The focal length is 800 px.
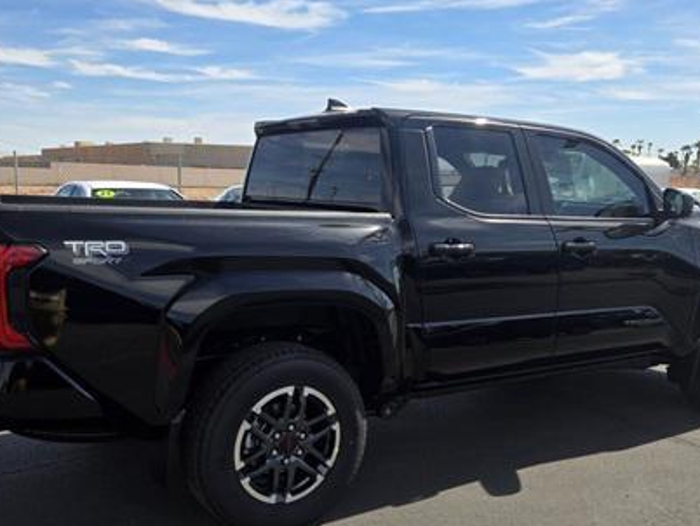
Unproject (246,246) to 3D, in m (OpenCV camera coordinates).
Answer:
(-0.44, -0.07, 3.38)

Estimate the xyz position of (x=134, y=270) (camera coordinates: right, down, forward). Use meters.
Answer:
(-0.84, 0.03, 3.11)

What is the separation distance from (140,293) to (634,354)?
3270 mm

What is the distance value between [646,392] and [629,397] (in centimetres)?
24

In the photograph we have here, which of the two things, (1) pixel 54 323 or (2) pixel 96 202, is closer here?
(1) pixel 54 323

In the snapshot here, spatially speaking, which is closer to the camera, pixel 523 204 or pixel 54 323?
pixel 54 323

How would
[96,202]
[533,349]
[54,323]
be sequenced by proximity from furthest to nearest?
[533,349], [96,202], [54,323]

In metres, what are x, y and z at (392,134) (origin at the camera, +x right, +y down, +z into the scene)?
(0.21, -0.64, 4.05)

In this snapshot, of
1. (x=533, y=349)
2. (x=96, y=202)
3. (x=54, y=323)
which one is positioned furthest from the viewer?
(x=533, y=349)

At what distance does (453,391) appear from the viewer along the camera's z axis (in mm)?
4252

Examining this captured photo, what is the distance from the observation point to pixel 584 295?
4.61 metres

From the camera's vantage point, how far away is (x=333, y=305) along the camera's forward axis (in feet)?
11.9

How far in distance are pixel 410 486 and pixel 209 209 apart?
1794 mm

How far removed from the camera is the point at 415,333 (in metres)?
3.94

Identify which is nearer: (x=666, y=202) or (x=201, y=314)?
(x=201, y=314)

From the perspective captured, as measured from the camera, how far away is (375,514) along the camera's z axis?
12.3ft

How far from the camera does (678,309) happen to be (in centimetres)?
509

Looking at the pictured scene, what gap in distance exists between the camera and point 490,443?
482cm

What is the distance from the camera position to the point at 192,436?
10.8 feet

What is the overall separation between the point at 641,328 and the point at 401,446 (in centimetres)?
166

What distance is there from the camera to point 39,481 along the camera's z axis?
4.03 m

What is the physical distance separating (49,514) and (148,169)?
56.3 m

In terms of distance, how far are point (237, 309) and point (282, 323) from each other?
1.10ft
